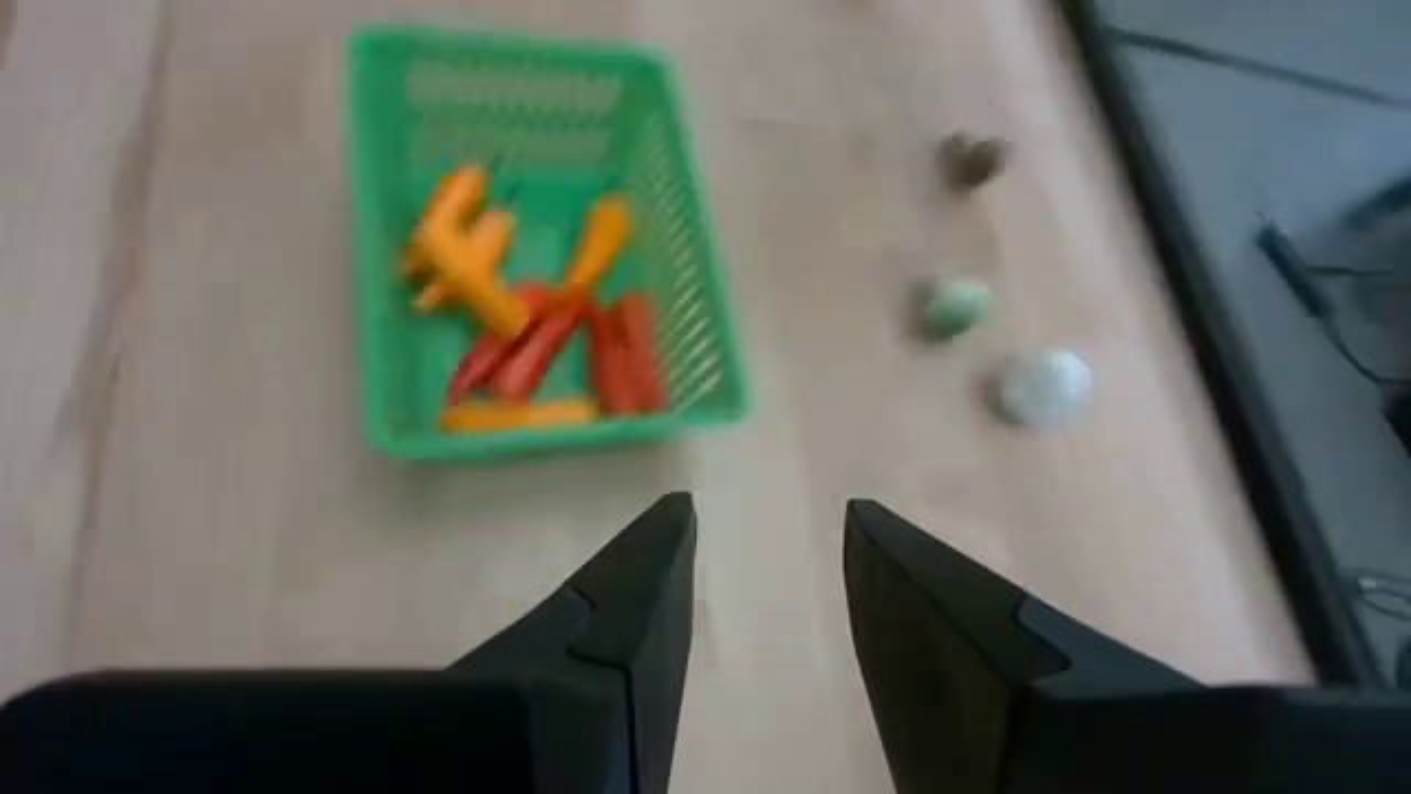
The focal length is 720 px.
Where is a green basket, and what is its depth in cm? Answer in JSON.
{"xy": [552, 109], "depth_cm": 27.8}
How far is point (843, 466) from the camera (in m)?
0.30
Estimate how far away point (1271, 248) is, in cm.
199.2
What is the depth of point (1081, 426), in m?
0.35
